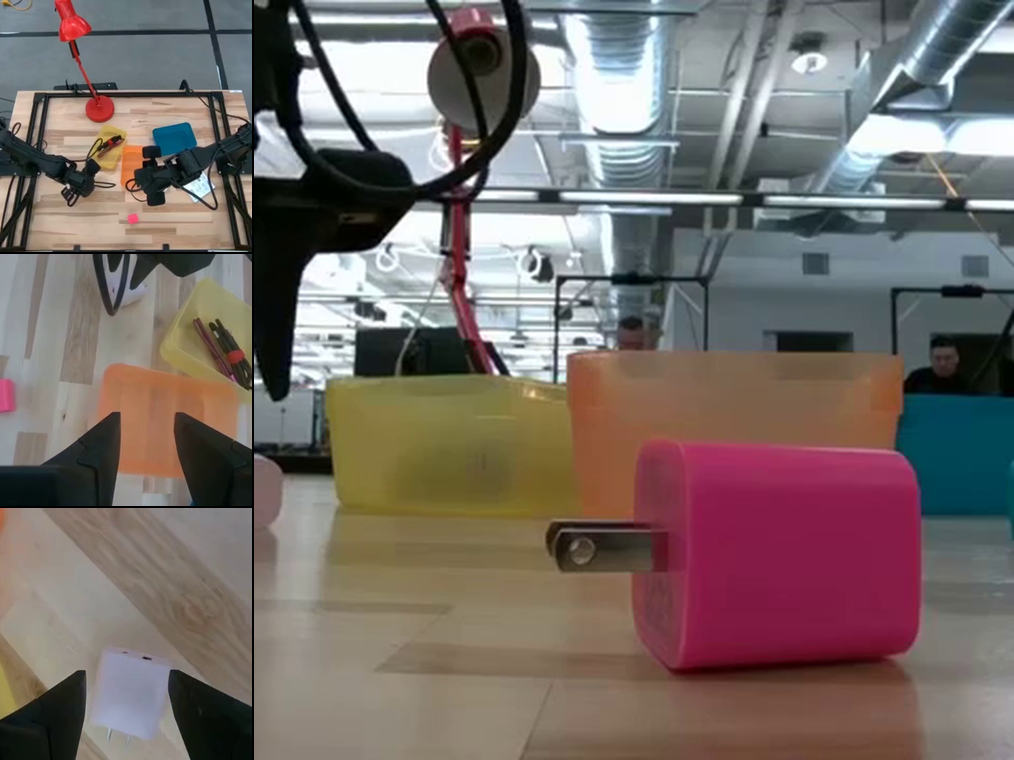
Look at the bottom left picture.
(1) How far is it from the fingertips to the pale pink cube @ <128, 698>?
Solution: 2.1 centimetres
